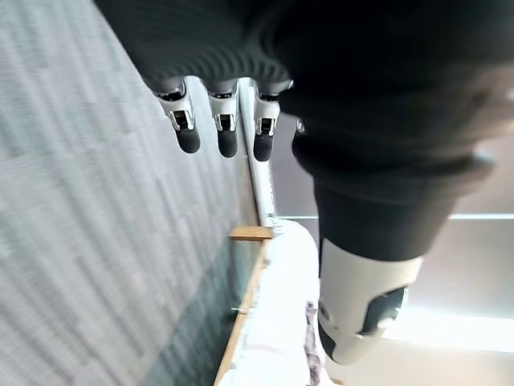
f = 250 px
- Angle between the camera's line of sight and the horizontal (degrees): 17 deg
